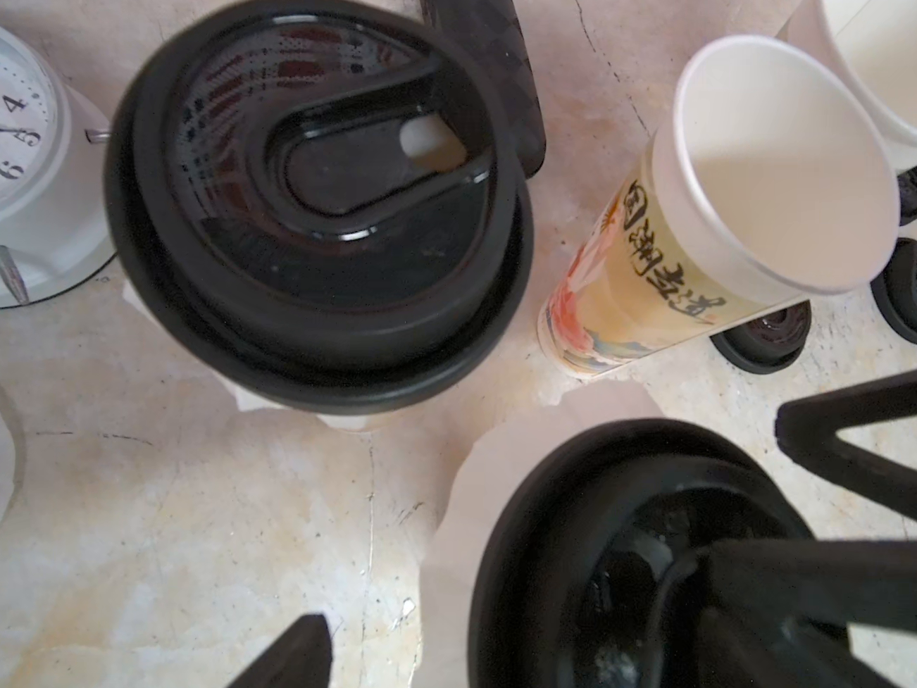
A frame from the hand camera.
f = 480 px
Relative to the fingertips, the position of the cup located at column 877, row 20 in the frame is higher.
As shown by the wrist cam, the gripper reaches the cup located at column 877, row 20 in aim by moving up.
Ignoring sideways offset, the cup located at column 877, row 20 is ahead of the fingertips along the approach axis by 19.2 cm.
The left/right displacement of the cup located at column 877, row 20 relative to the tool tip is 16.3 cm right.
